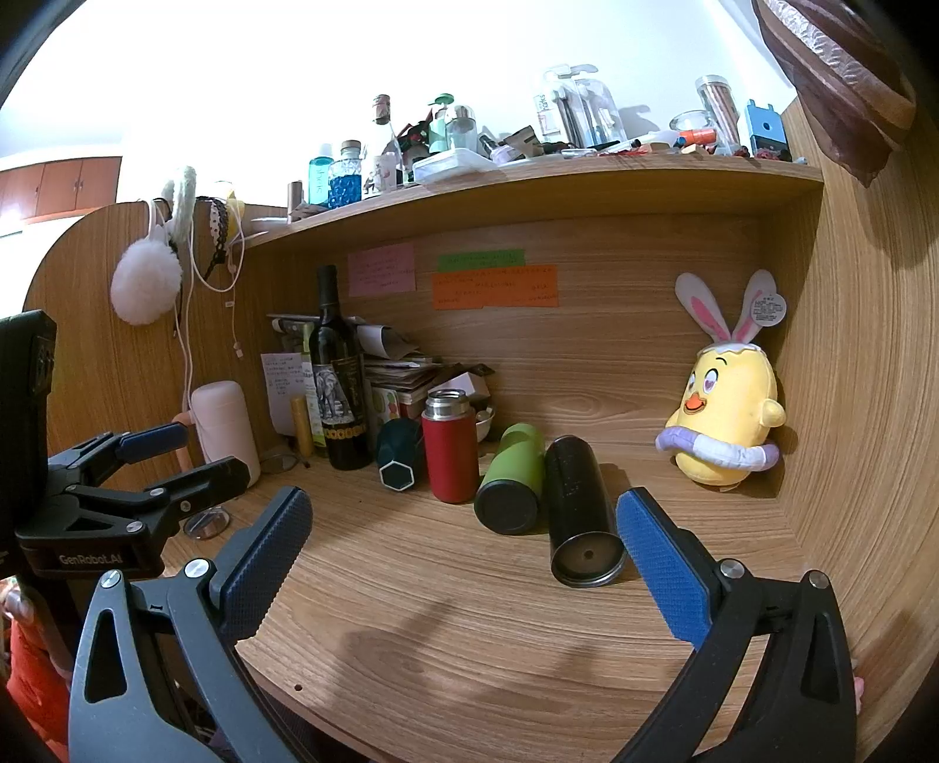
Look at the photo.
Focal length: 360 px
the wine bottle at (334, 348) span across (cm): 7
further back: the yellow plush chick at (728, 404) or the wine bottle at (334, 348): wine bottle
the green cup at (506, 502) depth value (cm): 35
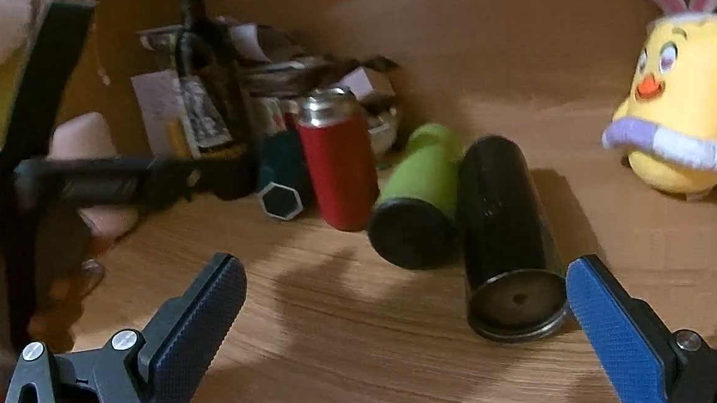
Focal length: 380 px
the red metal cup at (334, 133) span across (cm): 6
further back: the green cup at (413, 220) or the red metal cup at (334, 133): red metal cup
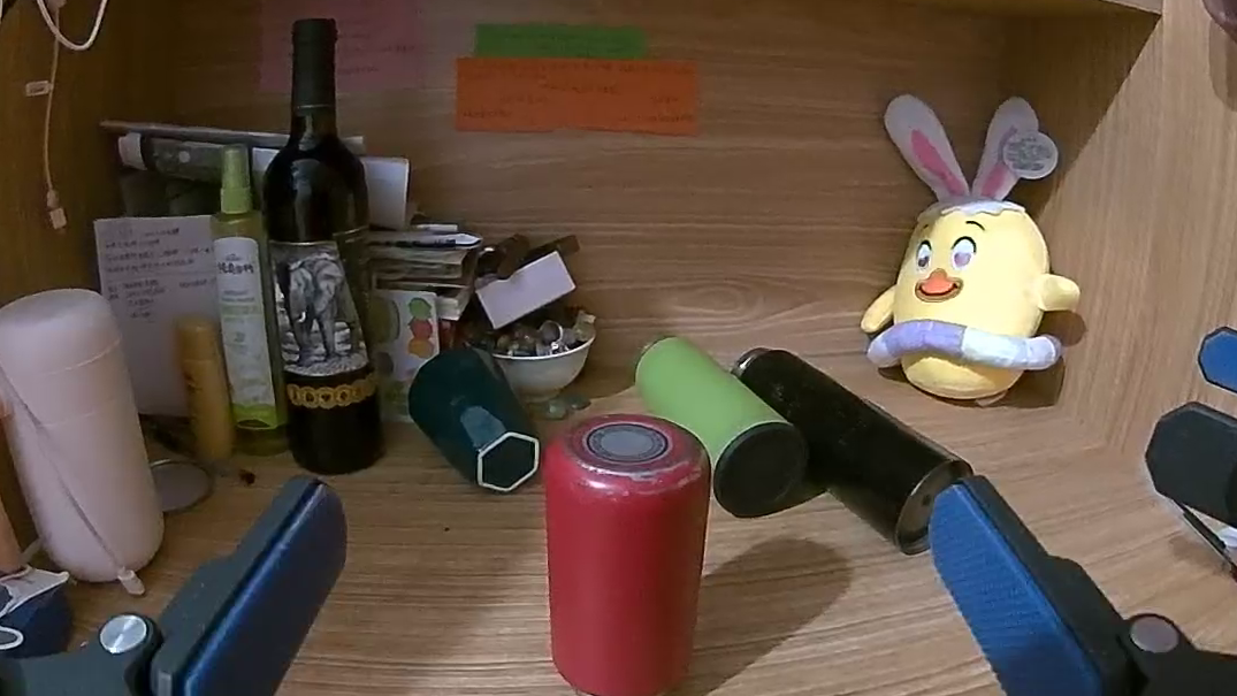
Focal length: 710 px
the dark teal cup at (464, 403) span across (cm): 6
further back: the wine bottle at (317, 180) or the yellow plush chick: yellow plush chick
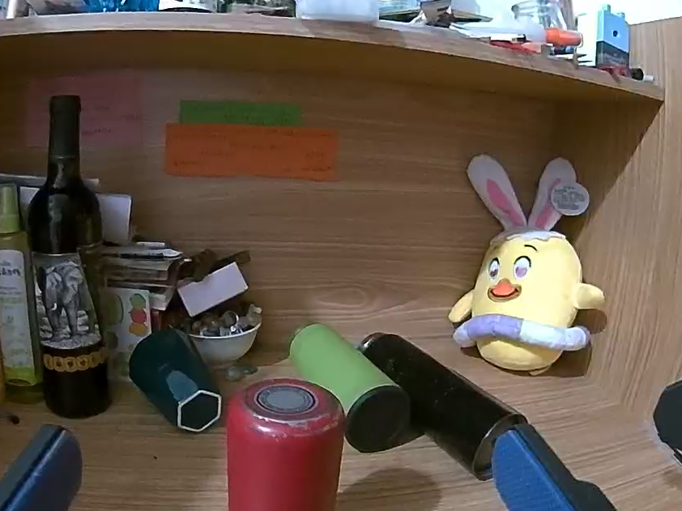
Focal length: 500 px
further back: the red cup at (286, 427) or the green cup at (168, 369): green cup
